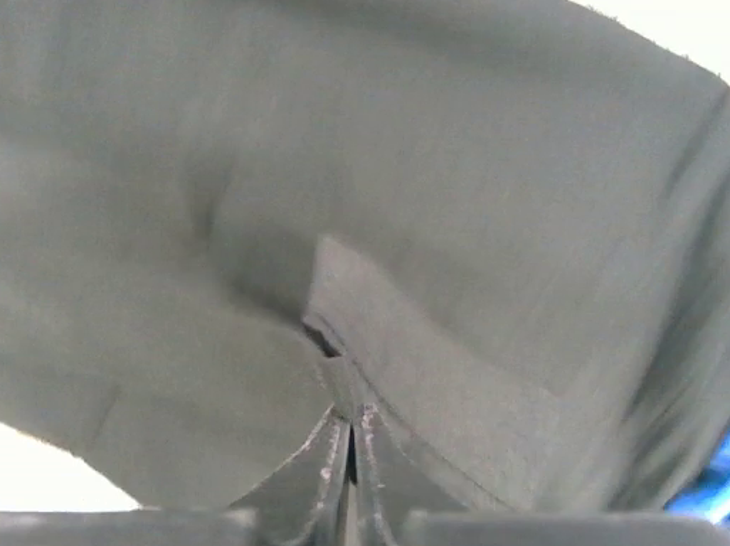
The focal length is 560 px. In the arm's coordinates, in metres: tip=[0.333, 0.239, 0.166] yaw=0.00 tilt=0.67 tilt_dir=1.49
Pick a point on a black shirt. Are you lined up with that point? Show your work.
Black shirt: at (443, 241)
Where the gripper would land if it went straight down: (339, 326)
Error right in the image ≈ 0.054 m
Error up in the image ≈ 0.044 m
Image right, in the arm's axes = (cos(yaw), sin(yaw)) = (cos(0.00), sin(0.00)) = (1.000, 0.000)
Image up, in the arm's axes = (-sin(yaw), cos(yaw)) = (0.000, 1.000)
Move = error right · image right + error up · image up = 0.054 · (1.000, 0.000) + 0.044 · (0.000, 1.000) = (0.054, 0.044) m
New position = tip + move = (0.333, 0.239) + (0.054, 0.044) = (0.387, 0.283) m
Length of the move = √(0.054² + 0.044²) = 0.070 m
Lined up (within 0.02 m)? 0.070 ≥ 0.02, so no
